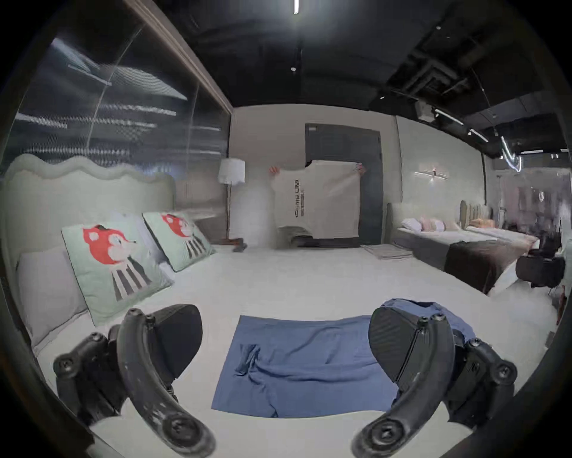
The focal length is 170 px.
depth at point column 293, row 111: 2.59 m
depth at point column 349, row 121: 2.58 m
depth at point column 234, row 256: 1.06 m
depth at point column 191, row 122: 1.54 m
